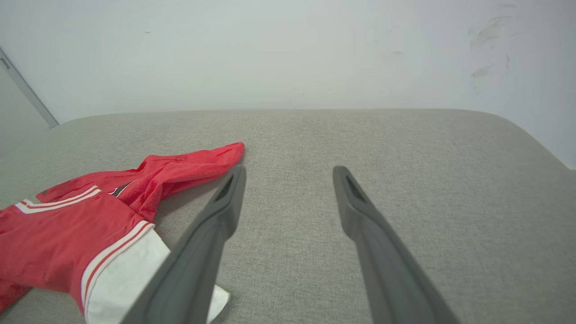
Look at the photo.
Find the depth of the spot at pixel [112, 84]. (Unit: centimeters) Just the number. 70.2
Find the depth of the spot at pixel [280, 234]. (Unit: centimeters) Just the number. 23.9
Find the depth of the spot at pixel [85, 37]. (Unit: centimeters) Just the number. 61.8
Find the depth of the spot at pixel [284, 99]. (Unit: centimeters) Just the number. 63.7
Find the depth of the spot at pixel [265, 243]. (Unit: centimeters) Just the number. 23.3
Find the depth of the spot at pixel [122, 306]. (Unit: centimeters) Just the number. 17.7
